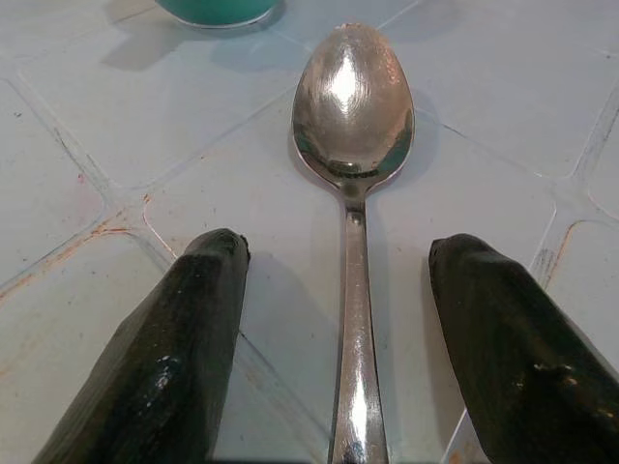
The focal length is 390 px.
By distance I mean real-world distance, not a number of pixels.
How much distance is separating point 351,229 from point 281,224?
2.0cm

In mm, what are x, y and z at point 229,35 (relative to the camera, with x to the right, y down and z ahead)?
(-37, -90, 185)

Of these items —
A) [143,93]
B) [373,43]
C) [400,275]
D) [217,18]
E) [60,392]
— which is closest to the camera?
[60,392]

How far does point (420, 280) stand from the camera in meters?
0.101

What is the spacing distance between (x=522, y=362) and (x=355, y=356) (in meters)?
0.035

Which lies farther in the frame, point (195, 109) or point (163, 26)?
point (163, 26)

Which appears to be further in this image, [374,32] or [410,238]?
[374,32]

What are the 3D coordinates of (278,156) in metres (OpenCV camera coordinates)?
(-0.010, -0.023, 0.130)

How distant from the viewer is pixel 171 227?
0.111 meters

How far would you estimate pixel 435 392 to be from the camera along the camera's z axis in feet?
0.274

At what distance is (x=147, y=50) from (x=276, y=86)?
0.066 m

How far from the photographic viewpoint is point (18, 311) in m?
0.095

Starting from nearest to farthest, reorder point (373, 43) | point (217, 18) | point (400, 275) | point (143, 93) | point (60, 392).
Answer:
1. point (60, 392)
2. point (400, 275)
3. point (373, 43)
4. point (143, 93)
5. point (217, 18)

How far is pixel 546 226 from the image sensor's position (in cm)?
11.4

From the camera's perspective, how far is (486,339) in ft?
0.241

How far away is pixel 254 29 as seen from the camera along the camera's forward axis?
7.41 inches

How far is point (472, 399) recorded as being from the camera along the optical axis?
0.078m

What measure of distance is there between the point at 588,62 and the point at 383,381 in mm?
179

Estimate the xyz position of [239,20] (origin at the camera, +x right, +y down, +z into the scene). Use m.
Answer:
(-0.033, -0.098, 0.187)

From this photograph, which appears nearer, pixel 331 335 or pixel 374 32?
pixel 331 335

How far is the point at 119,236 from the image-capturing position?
0.357 feet

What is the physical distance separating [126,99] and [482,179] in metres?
0.133

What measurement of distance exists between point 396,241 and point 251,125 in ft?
0.224
